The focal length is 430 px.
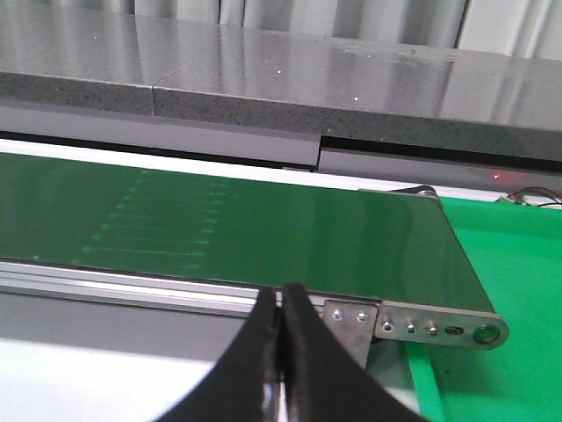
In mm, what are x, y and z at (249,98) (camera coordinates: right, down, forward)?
(-36, -130, 547)

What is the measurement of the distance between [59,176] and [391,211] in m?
0.292

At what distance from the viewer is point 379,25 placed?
3.364ft

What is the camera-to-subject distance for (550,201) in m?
0.573

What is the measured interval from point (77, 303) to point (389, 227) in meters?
0.257

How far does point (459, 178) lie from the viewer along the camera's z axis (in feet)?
1.965

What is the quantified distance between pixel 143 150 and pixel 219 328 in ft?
1.120

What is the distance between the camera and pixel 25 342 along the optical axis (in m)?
0.310

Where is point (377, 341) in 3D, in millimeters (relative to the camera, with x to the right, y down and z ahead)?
(68, 96, 296)

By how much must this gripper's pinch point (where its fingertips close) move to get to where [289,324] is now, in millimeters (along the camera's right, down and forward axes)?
(-1, -6, -26)

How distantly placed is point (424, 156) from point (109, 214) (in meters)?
0.426

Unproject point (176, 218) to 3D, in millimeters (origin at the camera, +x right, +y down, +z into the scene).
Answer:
(-79, 14, 339)

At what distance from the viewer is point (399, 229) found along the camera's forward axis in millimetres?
353

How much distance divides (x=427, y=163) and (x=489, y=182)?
3.55 inches

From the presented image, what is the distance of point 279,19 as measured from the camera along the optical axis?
3.435 ft

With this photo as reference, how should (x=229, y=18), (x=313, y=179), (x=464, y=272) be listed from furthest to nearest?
(x=229, y=18)
(x=313, y=179)
(x=464, y=272)

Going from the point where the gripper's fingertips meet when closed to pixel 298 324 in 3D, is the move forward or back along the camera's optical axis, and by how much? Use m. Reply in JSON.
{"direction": "back", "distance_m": 0.026}

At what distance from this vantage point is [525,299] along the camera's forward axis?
1.297 feet

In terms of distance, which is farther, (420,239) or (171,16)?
(171,16)

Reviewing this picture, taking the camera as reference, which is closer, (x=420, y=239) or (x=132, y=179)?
(x=420, y=239)

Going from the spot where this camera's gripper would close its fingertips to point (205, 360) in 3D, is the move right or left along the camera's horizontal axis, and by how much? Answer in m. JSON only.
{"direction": "left", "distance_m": 0.054}

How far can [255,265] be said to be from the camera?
29.6 centimetres

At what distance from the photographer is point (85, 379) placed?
0.288 meters

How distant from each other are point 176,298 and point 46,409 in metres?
0.100

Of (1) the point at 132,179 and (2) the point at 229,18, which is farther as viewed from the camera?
(2) the point at 229,18

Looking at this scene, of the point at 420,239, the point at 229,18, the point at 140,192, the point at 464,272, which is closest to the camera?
the point at 464,272

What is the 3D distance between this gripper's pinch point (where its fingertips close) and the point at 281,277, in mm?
171
